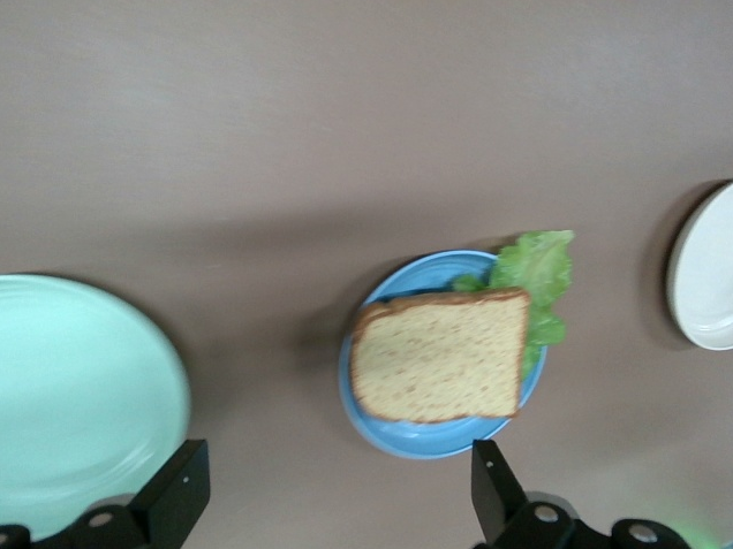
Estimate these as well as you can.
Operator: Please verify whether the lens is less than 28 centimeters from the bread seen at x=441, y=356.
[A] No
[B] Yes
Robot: A
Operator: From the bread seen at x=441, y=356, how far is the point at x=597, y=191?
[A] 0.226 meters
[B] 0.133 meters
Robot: A
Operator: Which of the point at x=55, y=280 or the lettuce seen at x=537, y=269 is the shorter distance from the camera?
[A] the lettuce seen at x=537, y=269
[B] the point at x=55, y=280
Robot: B
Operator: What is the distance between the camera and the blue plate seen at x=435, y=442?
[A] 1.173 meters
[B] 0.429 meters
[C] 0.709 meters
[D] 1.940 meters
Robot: B
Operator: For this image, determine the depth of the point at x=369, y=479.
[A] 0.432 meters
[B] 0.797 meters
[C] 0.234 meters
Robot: A
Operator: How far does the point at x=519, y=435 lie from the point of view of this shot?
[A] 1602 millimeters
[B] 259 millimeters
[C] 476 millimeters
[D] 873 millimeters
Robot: C
